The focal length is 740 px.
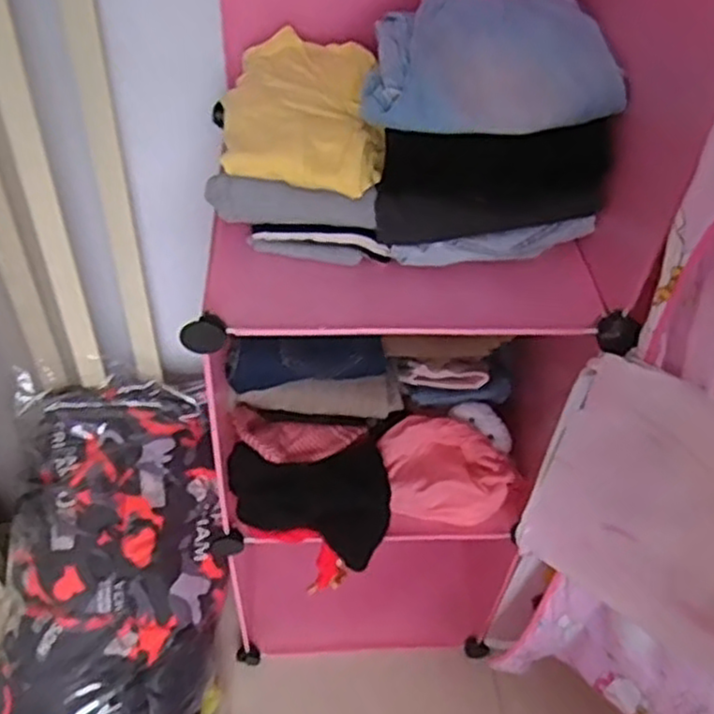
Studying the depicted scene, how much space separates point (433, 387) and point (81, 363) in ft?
1.616

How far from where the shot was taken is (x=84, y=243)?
0.916 metres

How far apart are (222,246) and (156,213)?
12.23 inches

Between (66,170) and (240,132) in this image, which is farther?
(66,170)

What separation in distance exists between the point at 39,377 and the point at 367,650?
668 mm

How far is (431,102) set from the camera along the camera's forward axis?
61.1cm

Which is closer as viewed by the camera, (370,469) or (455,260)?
(455,260)

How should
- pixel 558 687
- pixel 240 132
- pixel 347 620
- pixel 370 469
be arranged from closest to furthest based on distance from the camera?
pixel 240 132
pixel 370 469
pixel 558 687
pixel 347 620

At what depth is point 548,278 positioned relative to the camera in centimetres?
69.8

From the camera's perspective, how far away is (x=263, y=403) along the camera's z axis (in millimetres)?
892

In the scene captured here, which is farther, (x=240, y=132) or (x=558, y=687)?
(x=558, y=687)

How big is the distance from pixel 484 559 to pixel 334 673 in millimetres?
311

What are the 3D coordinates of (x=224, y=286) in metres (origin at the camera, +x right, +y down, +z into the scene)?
(-0.119, -0.063, 0.660)

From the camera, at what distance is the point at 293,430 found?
34.54 inches

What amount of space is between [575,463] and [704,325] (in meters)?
0.225

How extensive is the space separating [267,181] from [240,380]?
0.254 metres

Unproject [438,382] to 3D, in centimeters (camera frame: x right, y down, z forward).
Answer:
(10.4, 3.3, 93.1)

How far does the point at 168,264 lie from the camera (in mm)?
1006

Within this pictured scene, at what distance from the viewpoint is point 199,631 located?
101.3 centimetres

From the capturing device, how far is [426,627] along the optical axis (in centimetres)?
119.3

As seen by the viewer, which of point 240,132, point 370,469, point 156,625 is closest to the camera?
point 240,132

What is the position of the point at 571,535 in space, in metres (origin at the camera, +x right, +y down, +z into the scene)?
(0.240, 0.200, 0.828)

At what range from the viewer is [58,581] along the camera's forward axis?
3.072ft
